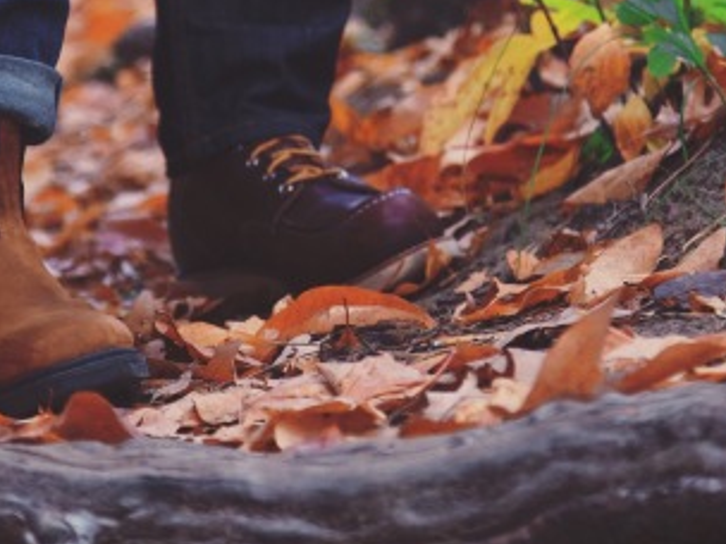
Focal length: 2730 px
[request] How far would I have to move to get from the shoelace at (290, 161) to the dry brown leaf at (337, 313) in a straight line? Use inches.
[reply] 8.0 inches.
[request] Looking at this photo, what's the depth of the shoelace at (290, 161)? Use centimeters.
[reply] 212.6 centimeters.
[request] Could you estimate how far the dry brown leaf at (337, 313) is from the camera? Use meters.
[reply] 1.953 meters.
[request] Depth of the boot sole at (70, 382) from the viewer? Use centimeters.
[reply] 173.4 centimeters.
